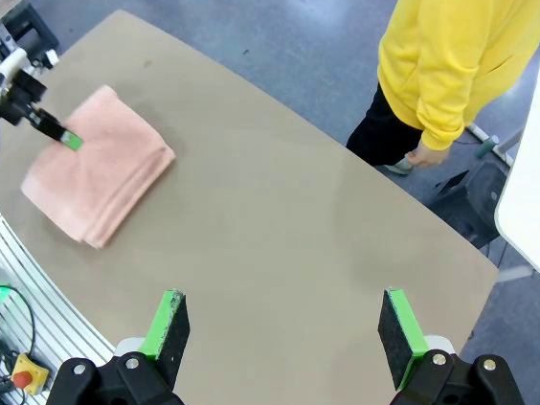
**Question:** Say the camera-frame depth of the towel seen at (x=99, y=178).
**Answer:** Close to 0.57 m.

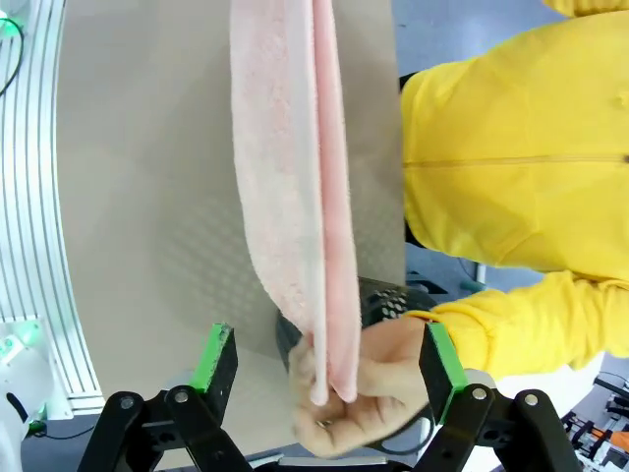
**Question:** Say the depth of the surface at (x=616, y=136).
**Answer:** Close to 0.30 m.

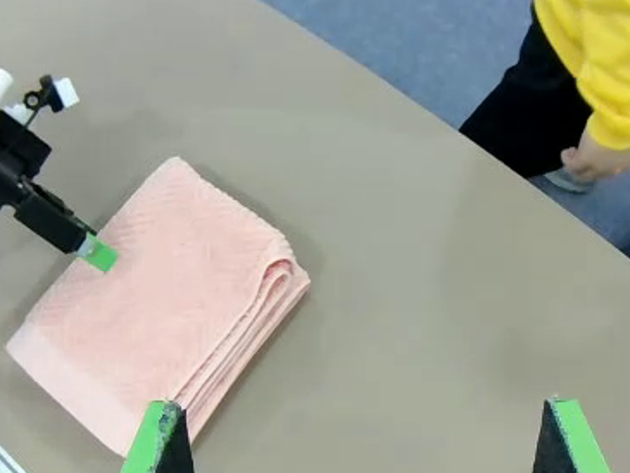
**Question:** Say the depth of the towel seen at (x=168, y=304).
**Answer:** Close to 0.58 m.

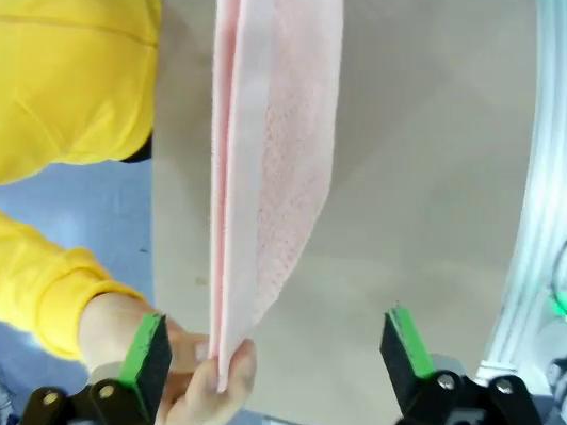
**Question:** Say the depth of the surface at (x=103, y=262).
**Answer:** Close to 1.88 m.

